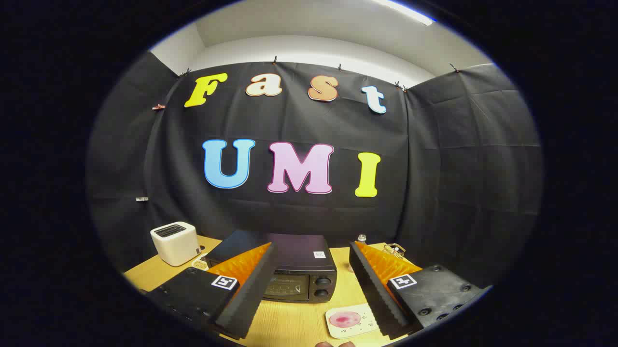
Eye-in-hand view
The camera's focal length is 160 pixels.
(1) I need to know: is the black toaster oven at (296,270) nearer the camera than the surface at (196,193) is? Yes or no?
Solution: yes
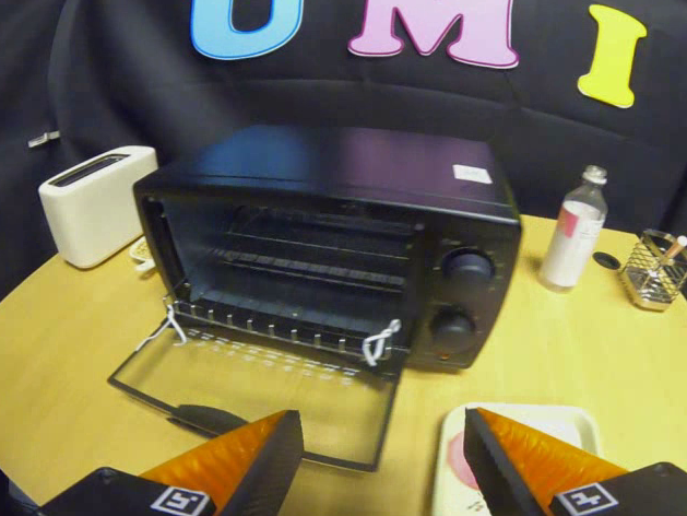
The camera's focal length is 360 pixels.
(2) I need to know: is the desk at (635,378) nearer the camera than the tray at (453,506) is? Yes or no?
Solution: no
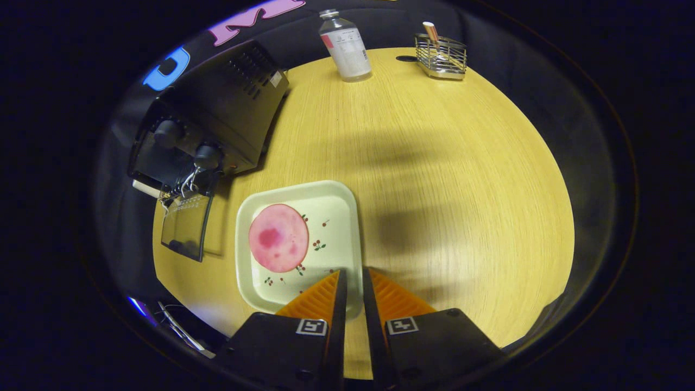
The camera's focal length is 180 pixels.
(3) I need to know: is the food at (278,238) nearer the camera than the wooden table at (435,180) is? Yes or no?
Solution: no
